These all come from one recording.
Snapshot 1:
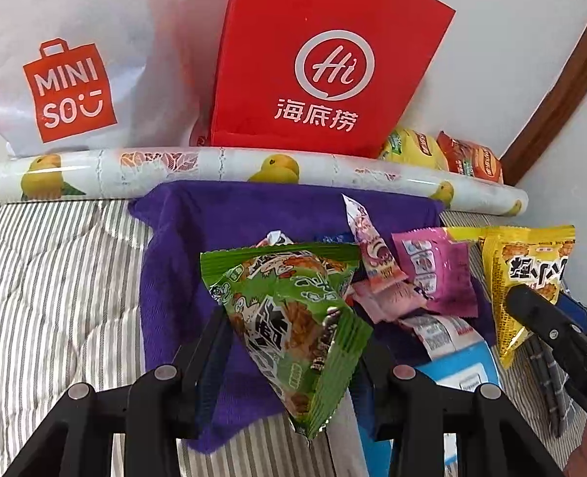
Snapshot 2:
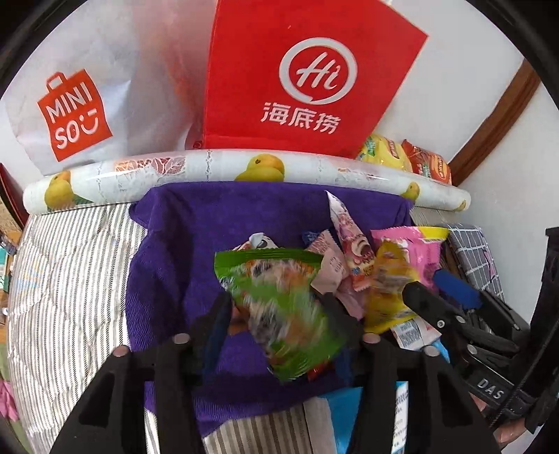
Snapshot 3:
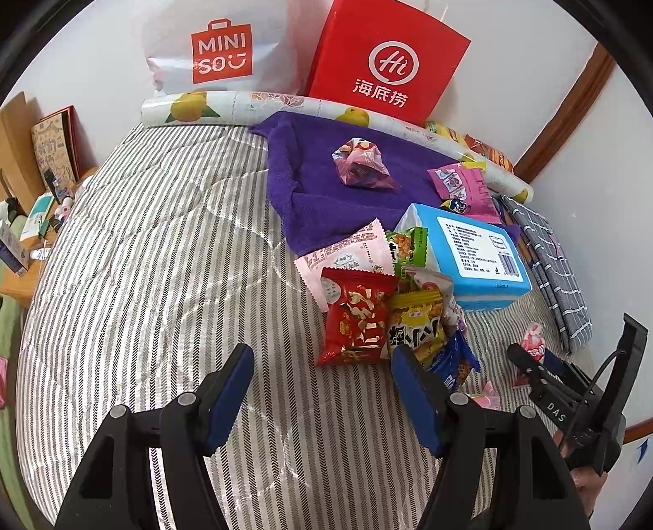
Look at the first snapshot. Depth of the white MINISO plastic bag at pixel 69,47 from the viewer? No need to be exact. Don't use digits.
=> sixteen centimetres
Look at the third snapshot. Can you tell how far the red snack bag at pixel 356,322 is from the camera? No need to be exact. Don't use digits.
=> fifteen centimetres
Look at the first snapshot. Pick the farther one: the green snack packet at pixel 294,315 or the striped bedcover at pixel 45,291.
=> the striped bedcover
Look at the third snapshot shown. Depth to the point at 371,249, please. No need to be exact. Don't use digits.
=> nineteen centimetres
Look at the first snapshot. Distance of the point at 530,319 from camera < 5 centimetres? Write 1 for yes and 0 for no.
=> 0
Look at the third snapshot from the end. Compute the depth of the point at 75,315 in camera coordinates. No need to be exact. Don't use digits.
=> twenty centimetres
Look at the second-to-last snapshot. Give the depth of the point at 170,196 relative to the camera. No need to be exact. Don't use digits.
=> nineteen centimetres
